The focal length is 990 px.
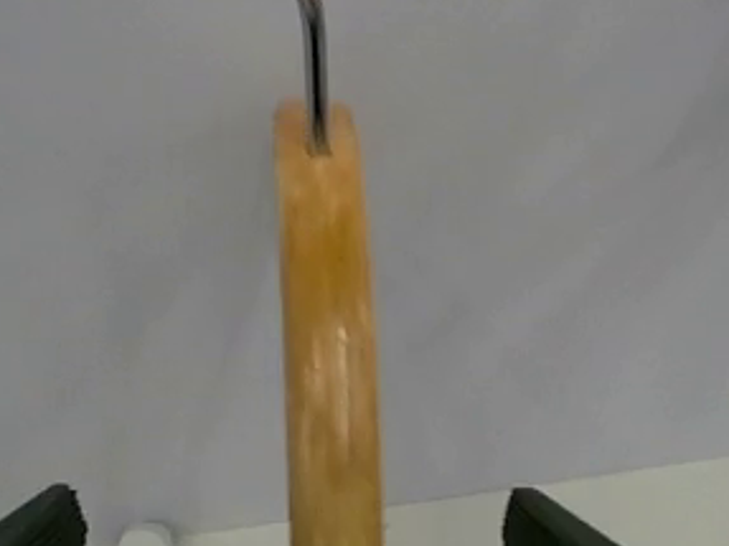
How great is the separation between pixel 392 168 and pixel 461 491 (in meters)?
0.270

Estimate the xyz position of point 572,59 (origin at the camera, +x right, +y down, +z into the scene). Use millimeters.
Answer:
(77, -78, 383)

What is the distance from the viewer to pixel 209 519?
58.0 centimetres

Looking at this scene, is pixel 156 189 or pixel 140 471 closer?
pixel 156 189

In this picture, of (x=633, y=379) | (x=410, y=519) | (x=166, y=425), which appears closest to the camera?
(x=166, y=425)

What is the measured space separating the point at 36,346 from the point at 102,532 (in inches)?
6.93

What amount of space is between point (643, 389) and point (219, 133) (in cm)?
29.8

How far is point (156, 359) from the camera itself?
46.5 cm

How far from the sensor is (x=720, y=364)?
551 millimetres

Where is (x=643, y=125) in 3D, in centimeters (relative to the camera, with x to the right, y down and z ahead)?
(11.2, -5.8, 41.3)

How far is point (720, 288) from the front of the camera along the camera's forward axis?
1.644 feet

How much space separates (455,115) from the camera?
15.44 inches

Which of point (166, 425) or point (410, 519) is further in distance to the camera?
point (410, 519)

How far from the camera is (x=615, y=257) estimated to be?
0.469 m

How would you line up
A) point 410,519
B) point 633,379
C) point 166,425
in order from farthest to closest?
point 410,519, point 633,379, point 166,425

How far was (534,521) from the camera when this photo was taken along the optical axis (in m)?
0.131

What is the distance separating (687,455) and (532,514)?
523 mm

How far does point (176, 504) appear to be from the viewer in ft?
1.843

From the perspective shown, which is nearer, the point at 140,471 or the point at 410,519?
the point at 140,471

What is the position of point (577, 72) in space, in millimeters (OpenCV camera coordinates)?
(80, -74, 388)

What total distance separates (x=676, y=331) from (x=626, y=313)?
0.123 feet

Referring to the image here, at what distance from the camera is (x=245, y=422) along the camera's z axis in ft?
1.685

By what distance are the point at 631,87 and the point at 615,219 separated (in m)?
0.072
